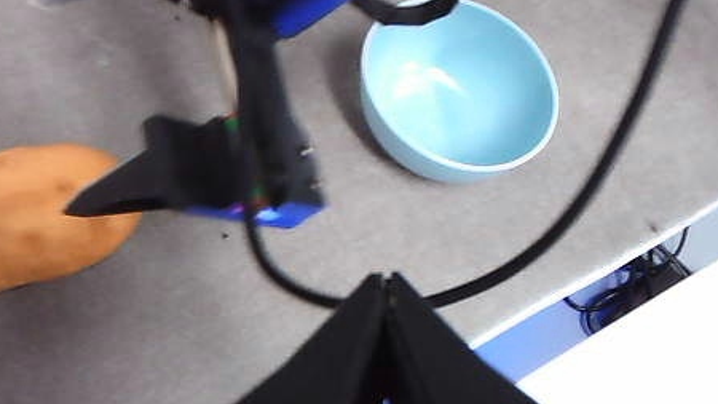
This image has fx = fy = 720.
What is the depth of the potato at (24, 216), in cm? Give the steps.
True size ~ 6.1 cm
Edges: (8, 150), (40, 280)
Size in the image = sqrt((40 - 8)**2 + (280 - 150)**2) = 134 px
Distance from the camera = focal length * true size / size in the image = 720 * 6.1 / 134 = 32.8 cm
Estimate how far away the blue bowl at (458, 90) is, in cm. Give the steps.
True size ~ 12.0 cm
Edges: (365, 118), (550, 67)
Size in the image = sqrt((550 - 365)**2 + (118 - 67)**2) = 192 px
Distance from the camera = focal length * true size / size in the image = 720 * 12.0 / 192 = 45.0 cm
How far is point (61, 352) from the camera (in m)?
0.345
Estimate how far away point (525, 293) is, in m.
0.426
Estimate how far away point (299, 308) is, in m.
0.385
